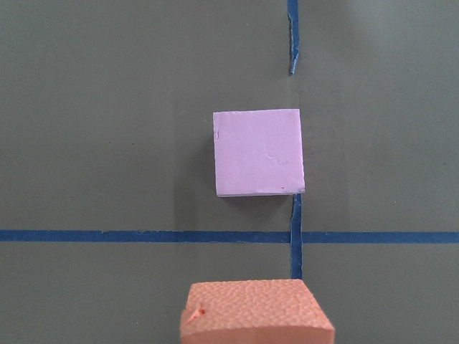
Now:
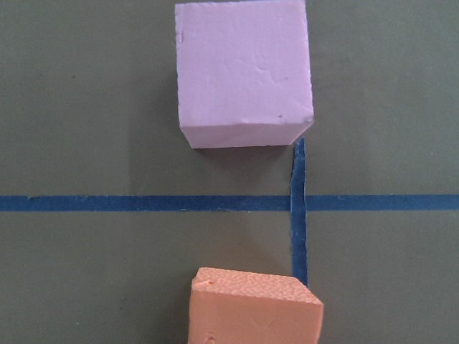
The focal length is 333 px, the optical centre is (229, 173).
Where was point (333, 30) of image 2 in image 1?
[323, 109]
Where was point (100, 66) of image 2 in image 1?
[153, 135]
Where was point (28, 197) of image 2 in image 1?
[101, 231]
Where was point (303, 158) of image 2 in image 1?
[299, 204]
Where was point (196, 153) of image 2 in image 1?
[222, 199]
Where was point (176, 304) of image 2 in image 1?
hidden
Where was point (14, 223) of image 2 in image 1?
[91, 250]
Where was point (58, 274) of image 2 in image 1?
[123, 287]
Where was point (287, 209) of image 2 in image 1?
[288, 242]
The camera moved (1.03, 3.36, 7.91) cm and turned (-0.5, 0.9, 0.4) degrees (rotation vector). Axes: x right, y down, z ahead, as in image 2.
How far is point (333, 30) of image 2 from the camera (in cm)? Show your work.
Same point in image 1: (323, 109)
Lens distortion: small
Corrected for the turn = (323, 109) rotated by (0.5, -0.9, -0.4) degrees = (317, 106)
Parallax in y = 106 - 30 = 76 px
Pixels from centre = 106 - 173 = -67 px
Depth = (focal length * move down - pixels from centre * move ahead) / parallax = (333 * 3.36 - (-67) * 7.91) / 76 = (1118.88 - (-529.97)) / 76 = 1648.85 / 76 = 21.7 cm
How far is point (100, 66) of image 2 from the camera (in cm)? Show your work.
Same point in image 1: (153, 135)
Lens distortion: small
Corrected for the turn = (153, 135) rotated by (0.5, -0.9, -0.4) degrees = (147, 132)
Parallax in y = 132 - 66 = 66 px
Pixels from centre = 132 - 173 = -41 px
Depth = (focal length * move down - pixels from centre * move ahead) / parallax = (333 * 3.36 - (-41) * 7.91) / 66 = (1118.88 - (-324.31)) / 66 = 1443.19 / 66 = 21.9 cm
